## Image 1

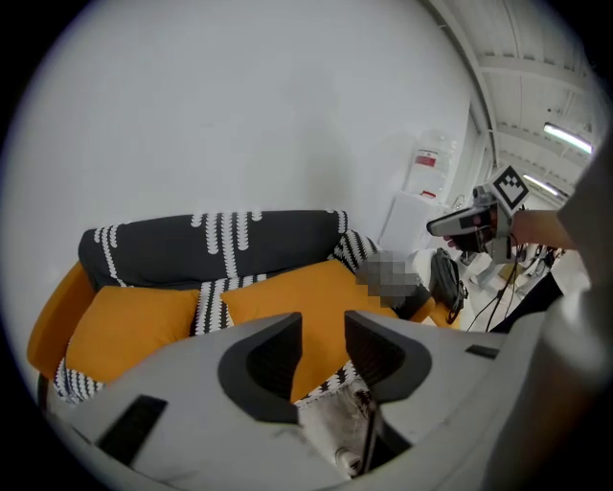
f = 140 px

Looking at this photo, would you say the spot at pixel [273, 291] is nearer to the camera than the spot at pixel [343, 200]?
Yes.
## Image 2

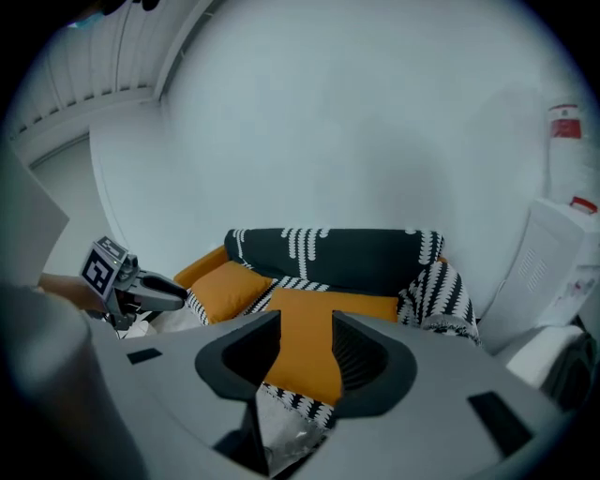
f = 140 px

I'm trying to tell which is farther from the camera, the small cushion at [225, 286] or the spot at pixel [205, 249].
The spot at pixel [205, 249], it's more distant.
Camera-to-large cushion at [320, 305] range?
Roughly 46.1 cm from the viewpoint.
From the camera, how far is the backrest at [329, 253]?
About 68.8 cm.
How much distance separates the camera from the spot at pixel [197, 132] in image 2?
Estimated at 89.0 cm.
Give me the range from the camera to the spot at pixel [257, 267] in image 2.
Roughly 106.5 cm.
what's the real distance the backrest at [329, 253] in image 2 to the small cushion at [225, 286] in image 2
About 59.3 cm apart.
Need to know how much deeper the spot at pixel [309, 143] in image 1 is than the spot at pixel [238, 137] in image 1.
It's 12.0 cm farther away.
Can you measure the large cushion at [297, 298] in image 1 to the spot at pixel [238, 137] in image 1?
approx 61.9 cm
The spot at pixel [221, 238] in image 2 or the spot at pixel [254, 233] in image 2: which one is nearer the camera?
I'd say the spot at pixel [254, 233] in image 2.
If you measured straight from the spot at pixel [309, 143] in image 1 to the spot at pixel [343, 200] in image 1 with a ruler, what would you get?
My estimate is 36.2 cm.
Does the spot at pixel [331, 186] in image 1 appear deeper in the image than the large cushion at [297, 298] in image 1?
Yes.
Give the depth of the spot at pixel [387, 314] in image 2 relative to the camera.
39.1 cm or so.
